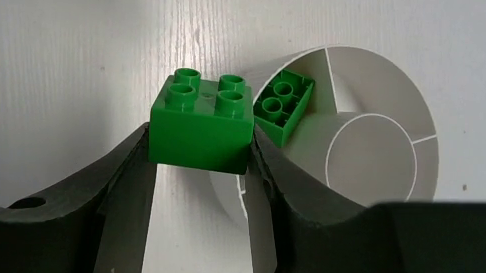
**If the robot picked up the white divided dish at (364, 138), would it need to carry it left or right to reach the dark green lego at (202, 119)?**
left

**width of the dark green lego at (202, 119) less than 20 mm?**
No.

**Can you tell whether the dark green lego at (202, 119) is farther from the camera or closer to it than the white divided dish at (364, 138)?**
closer

